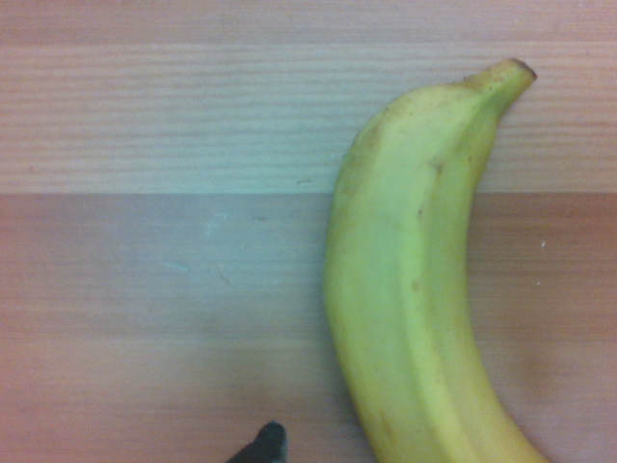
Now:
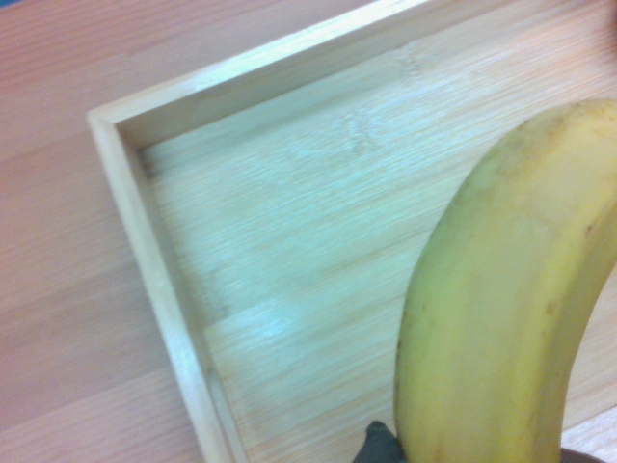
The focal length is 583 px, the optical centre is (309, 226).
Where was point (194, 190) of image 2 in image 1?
out of view
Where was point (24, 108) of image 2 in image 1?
out of view
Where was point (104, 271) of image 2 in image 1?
out of view
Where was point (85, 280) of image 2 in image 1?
out of view
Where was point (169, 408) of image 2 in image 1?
out of view
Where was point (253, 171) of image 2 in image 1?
out of view
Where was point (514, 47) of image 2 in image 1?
out of view
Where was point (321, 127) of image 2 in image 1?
out of view
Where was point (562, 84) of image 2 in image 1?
out of view
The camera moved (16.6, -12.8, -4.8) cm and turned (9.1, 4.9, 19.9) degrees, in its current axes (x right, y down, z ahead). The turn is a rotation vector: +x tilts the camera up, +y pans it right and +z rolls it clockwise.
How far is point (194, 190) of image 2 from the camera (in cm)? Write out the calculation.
Same point in image 1: out of view, so can't triangulate
Depth ≈ 22.6 cm
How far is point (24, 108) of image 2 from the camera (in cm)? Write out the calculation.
Same point in image 1: out of view, so can't triangulate
Depth ≈ 23.8 cm
